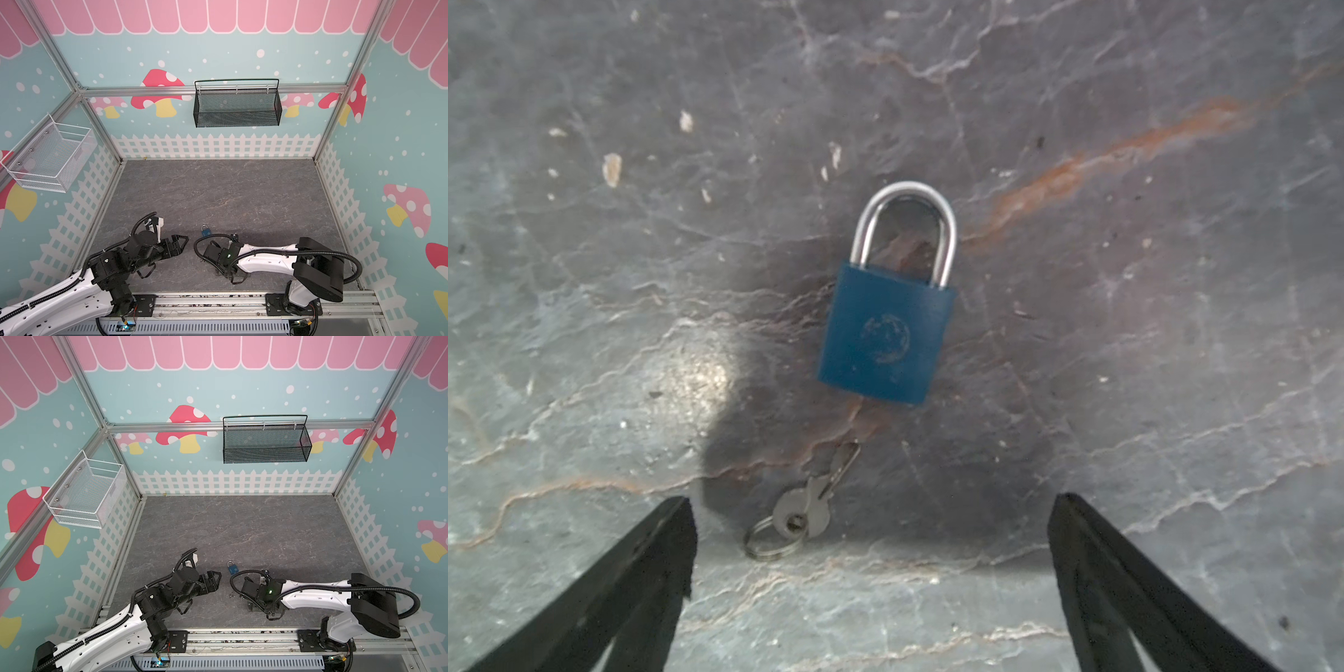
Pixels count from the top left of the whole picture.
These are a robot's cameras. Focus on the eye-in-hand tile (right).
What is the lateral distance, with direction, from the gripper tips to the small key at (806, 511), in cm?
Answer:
It comes to 1.6 cm to the left.
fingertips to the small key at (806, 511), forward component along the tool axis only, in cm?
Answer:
Around 0.9 cm to go.
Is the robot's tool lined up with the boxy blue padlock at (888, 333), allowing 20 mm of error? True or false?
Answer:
False.
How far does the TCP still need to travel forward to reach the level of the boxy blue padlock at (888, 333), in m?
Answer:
Approximately 0.009 m.
